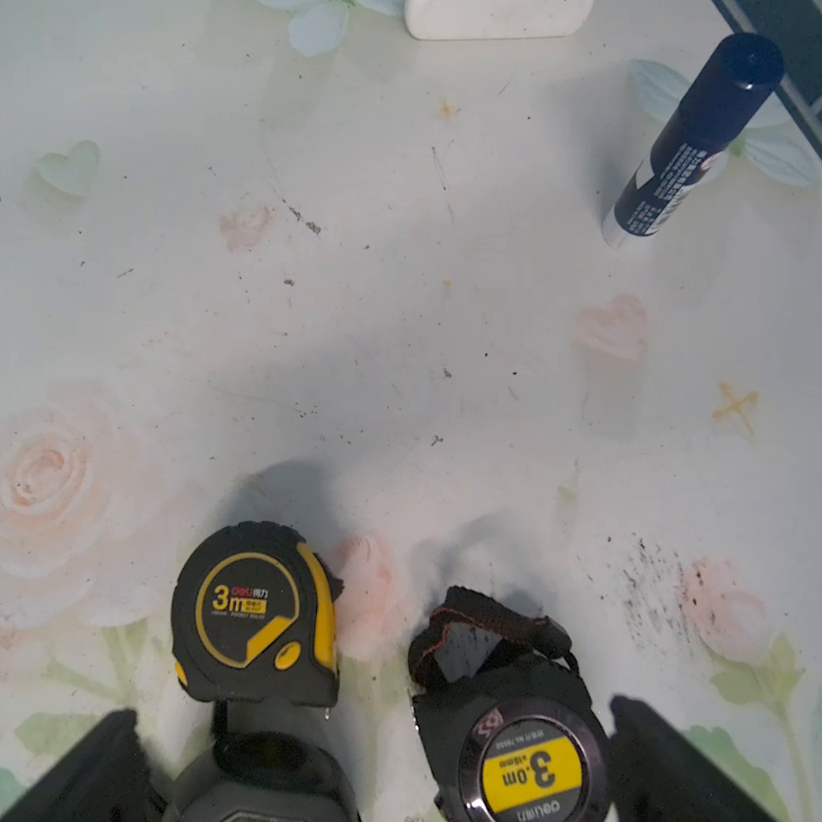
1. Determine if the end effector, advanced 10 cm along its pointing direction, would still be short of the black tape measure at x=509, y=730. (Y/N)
N
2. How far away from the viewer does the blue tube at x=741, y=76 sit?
19.5 cm
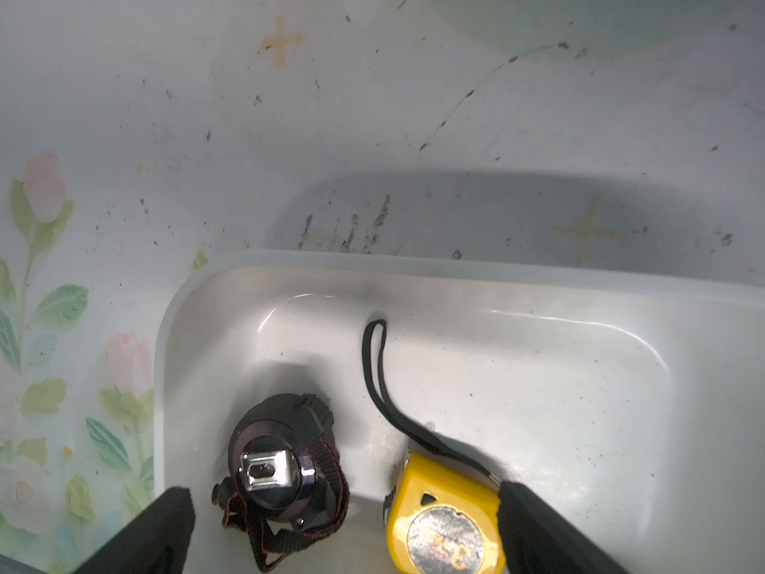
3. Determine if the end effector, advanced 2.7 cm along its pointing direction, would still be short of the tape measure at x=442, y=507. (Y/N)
Y
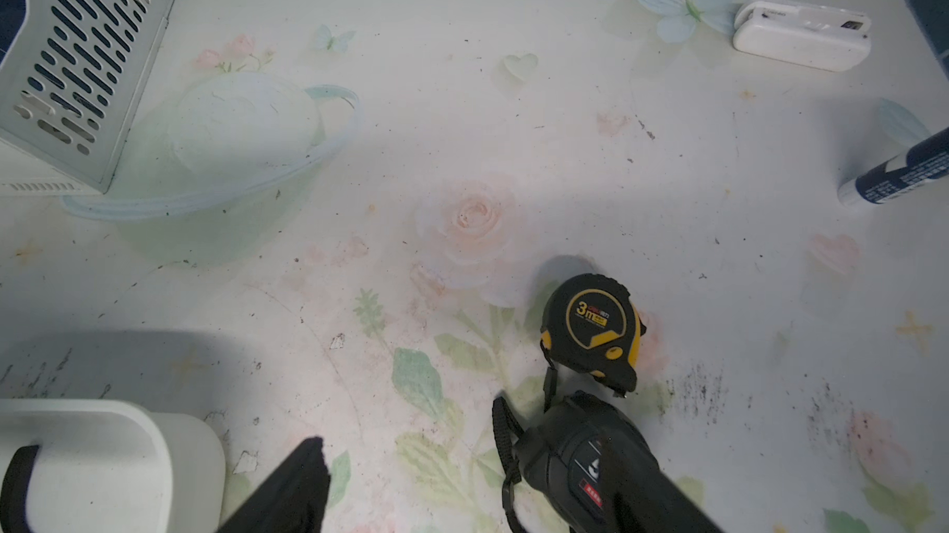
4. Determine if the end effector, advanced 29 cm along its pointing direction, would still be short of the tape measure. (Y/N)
N
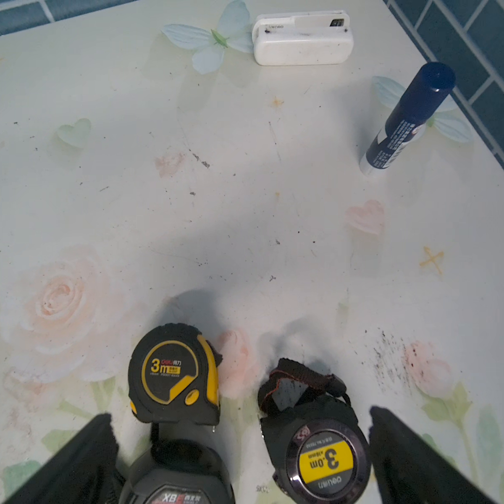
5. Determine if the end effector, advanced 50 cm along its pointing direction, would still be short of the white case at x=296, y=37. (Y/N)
N
